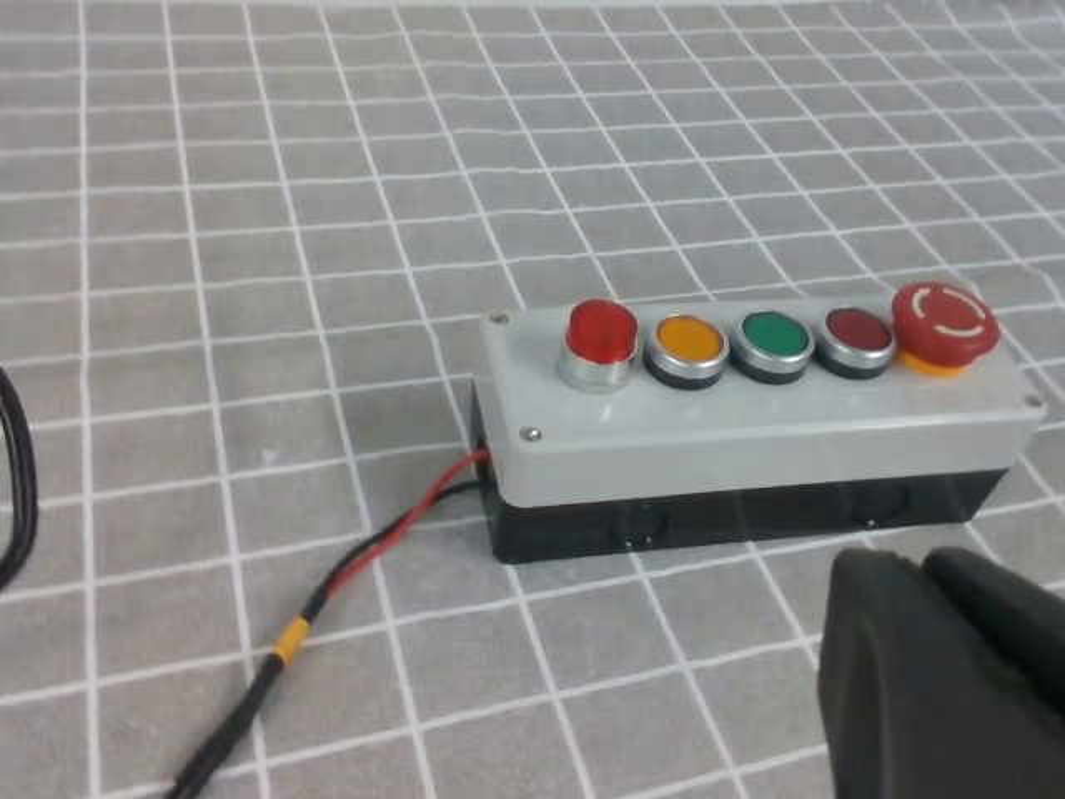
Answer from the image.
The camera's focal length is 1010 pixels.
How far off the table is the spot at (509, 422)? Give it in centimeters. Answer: approximately 6.6 cm
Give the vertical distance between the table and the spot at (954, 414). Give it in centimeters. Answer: approximately 6.4 cm
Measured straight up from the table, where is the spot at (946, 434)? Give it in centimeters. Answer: approximately 5.8 cm
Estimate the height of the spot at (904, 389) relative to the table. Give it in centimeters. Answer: approximately 6.6 cm
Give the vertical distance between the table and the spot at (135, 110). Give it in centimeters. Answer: approximately 0.0 cm
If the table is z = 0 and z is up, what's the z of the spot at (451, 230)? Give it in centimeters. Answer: approximately 0.0 cm
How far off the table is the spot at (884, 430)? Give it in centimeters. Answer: approximately 6.2 cm
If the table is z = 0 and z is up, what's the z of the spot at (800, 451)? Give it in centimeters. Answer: approximately 5.5 cm
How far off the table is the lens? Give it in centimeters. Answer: approximately 30.8 cm
